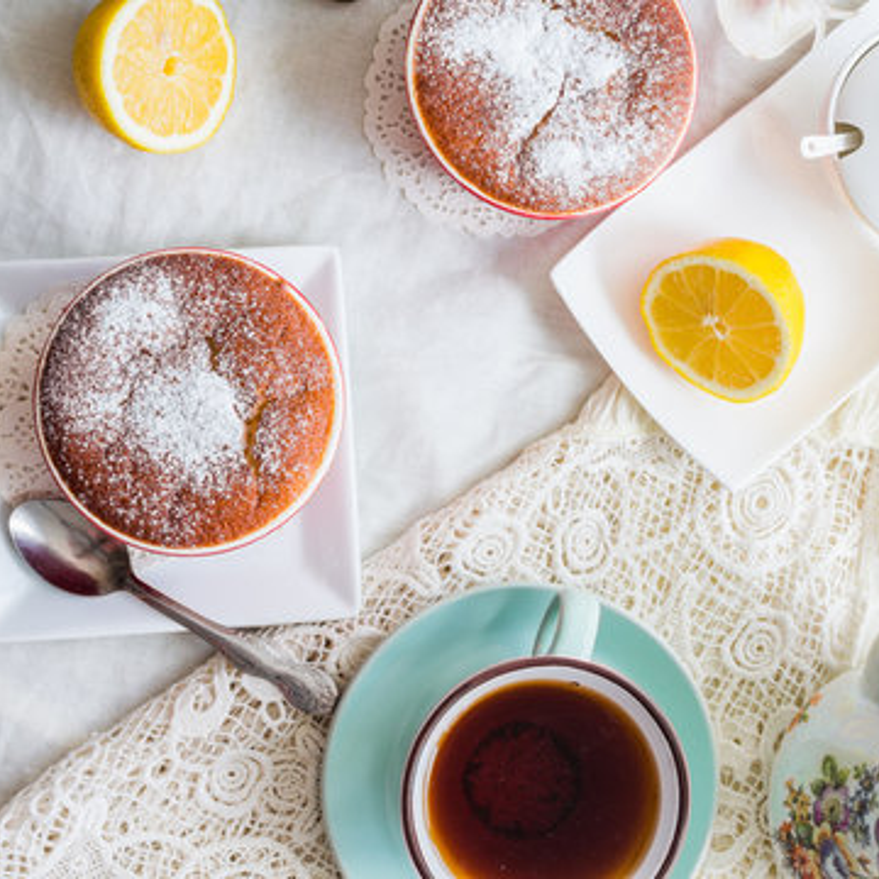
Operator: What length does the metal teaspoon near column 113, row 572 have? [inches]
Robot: 5.4 in
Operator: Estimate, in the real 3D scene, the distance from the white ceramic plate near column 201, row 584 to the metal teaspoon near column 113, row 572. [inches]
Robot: 1.3 in
